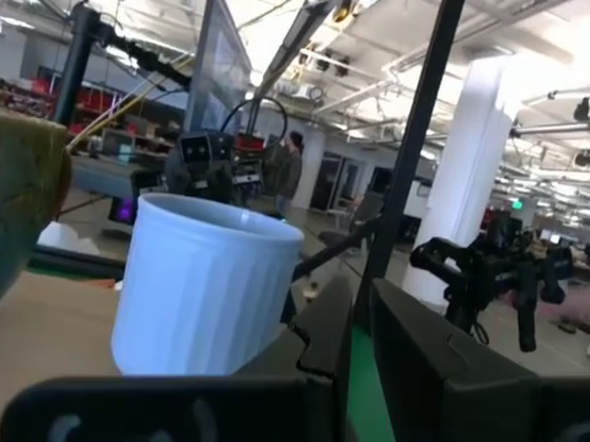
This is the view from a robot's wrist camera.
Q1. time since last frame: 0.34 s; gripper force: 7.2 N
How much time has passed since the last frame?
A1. It has been 0.34 s since the last frame.

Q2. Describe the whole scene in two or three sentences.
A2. A pale blue cup sits near the gripper, with part of a greenish-brown object at the left edge. Behind them is a large indoor workspace with a white column, black mechanical equipment and pipes along the ceiling. A person in dark clothing stands in the background.

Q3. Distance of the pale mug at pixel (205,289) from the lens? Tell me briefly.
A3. 19.7 centimetres, roughly.

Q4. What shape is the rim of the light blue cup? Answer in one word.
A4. Round

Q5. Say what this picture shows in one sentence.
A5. A light blue ribbed cup stands in front of dark gripper fingers, with a large, busy workshop behind it.

